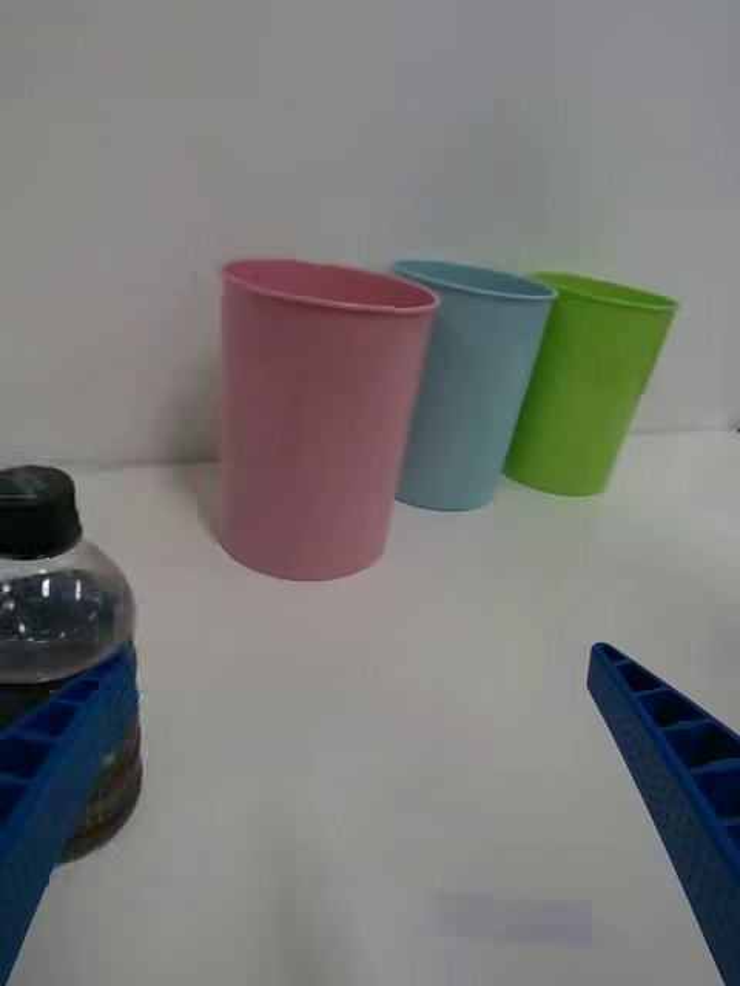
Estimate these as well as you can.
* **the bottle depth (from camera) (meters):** 0.220
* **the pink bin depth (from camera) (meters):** 0.424
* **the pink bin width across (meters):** 0.145
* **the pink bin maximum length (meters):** 0.266
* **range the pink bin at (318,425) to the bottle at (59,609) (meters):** 0.236
